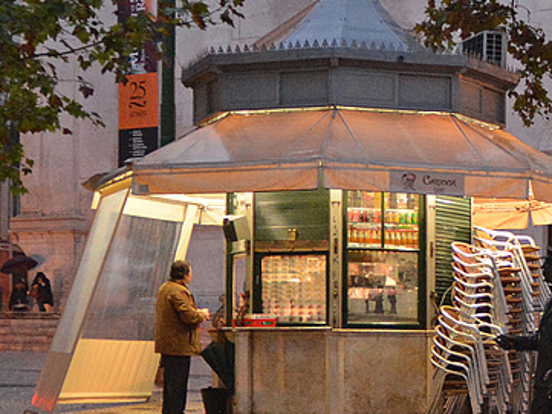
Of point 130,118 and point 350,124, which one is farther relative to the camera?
point 130,118

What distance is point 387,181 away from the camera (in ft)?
50.6

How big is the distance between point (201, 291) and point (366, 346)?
954 inches

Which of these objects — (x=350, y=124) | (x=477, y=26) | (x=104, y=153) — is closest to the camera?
(x=350, y=124)

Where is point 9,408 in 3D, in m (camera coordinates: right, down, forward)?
(-3.05, 2.32, 18.85)

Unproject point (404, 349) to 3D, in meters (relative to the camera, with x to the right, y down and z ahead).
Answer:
(1.25, 1.40, 16.41)

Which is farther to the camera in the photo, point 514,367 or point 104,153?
point 104,153

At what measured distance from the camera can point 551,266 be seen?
1046 cm

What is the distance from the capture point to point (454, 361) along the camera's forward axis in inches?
632

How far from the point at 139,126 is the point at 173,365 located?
6775mm

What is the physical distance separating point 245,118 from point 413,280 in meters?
2.33

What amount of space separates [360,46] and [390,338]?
9.56 feet

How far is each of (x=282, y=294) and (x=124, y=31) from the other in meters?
3.50

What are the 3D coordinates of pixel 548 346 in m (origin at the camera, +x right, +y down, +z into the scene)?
(1.70, 0.88, 10.60)

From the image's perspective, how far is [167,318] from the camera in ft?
53.5

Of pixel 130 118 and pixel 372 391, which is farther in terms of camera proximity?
pixel 130 118

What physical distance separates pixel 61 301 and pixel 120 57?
26590 millimetres

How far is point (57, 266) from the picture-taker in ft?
140

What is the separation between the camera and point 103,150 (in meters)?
43.3

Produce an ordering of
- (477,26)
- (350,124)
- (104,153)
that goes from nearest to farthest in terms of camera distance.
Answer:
(350,124) → (477,26) → (104,153)

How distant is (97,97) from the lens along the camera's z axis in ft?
141

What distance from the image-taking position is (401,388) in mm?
16388

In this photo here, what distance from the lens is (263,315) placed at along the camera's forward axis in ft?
54.4
